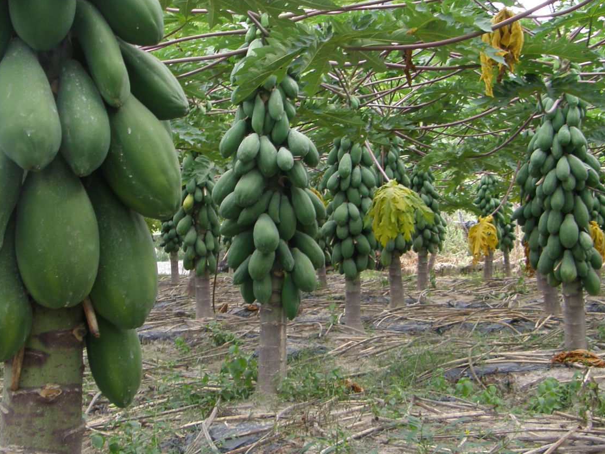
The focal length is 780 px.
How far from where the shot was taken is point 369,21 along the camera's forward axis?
3734 mm

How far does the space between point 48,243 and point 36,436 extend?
0.34 metres

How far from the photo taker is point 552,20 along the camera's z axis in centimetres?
553

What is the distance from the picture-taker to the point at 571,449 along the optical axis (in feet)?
12.9

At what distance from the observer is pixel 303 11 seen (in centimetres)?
238

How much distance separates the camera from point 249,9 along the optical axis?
2.43m

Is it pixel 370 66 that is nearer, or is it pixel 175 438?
pixel 370 66

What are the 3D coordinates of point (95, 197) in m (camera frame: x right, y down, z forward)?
(-0.38, -0.05, 1.40)

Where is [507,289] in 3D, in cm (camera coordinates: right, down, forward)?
(323, 98, 1256)

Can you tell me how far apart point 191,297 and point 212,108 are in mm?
5450

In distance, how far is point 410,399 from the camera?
4.81m

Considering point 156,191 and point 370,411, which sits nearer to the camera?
point 156,191

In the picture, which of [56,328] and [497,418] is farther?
[497,418]

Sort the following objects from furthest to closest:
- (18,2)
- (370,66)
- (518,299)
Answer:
1. (518,299)
2. (370,66)
3. (18,2)

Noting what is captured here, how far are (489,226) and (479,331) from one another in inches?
57.5

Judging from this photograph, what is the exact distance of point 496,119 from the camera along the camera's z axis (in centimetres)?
703

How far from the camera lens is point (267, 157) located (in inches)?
179

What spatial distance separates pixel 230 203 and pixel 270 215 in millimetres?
255

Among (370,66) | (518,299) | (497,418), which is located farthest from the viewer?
(518,299)

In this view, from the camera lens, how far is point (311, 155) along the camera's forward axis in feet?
15.6

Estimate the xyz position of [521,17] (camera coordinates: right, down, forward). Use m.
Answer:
(0.99, -0.95, 3.58)

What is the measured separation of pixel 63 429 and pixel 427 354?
5.07 m

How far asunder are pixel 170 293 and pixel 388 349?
7485 mm
